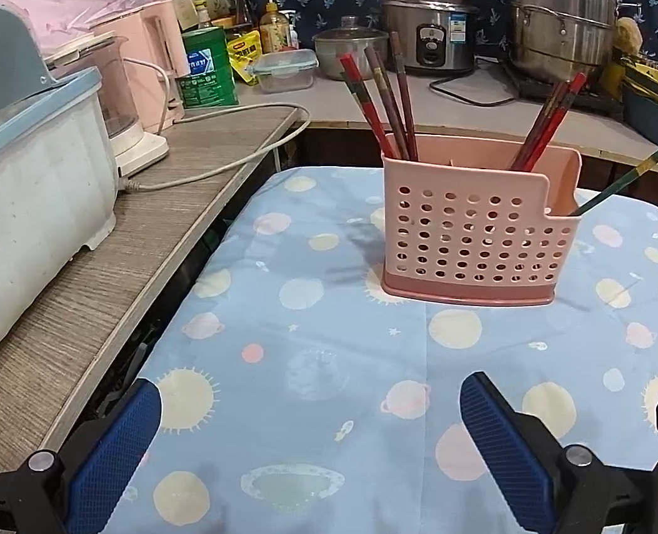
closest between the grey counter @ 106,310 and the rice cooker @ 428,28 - The grey counter
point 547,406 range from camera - 26.9 cm
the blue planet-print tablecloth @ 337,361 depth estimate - 32.8 cm
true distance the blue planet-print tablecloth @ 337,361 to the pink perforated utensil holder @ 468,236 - 15.7 cm
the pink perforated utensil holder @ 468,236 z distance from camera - 31.5 cm
